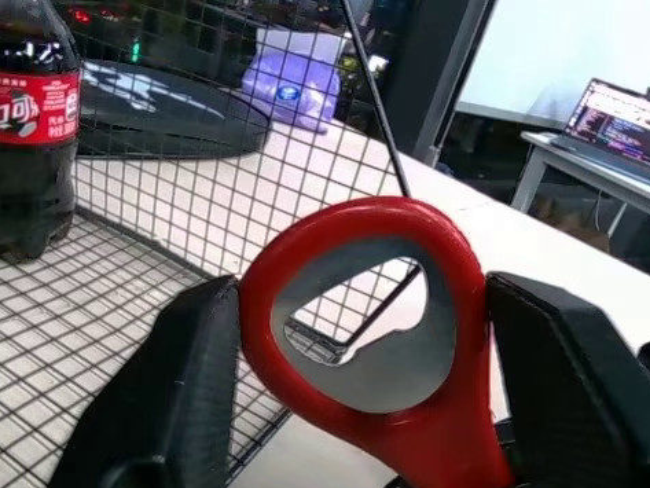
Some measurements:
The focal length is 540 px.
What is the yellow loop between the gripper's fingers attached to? The loop between the gripper's fingers is red on the outside, not yellow.
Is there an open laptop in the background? Yes, there is.
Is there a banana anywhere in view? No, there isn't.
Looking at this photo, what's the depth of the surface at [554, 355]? Approx. 2.8 in.
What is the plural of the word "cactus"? Cacti or cactuses
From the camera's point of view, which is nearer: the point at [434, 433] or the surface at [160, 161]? The point at [434, 433].
